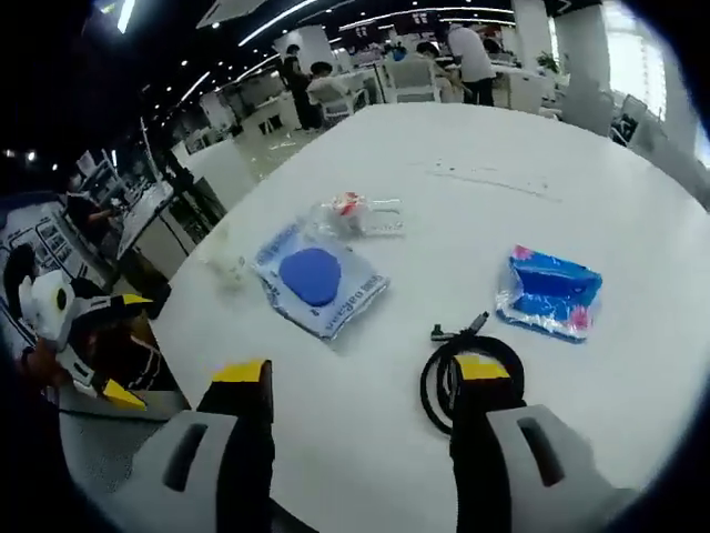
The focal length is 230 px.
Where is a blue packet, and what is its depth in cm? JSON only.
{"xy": [318, 283], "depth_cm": 30.4}
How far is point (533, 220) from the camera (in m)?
0.292
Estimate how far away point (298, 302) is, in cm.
29.8
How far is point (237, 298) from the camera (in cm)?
34.2
